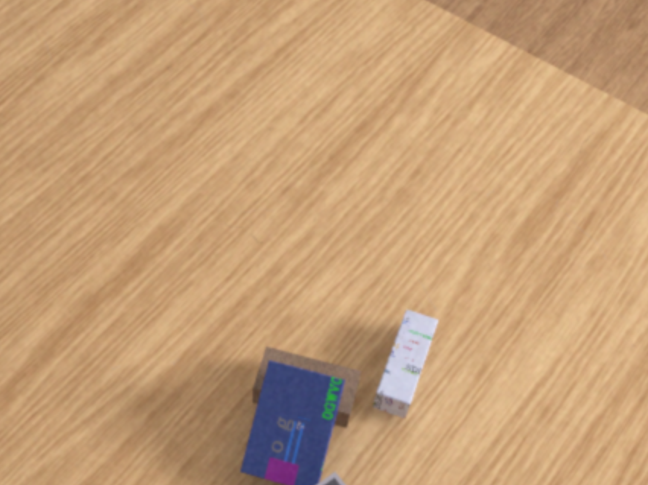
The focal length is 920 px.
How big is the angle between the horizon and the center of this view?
55 degrees
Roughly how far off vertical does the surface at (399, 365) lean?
90 degrees
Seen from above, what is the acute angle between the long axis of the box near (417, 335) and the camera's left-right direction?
71 degrees
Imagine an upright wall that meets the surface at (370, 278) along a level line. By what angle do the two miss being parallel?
90 degrees
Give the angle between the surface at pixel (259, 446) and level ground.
27 degrees
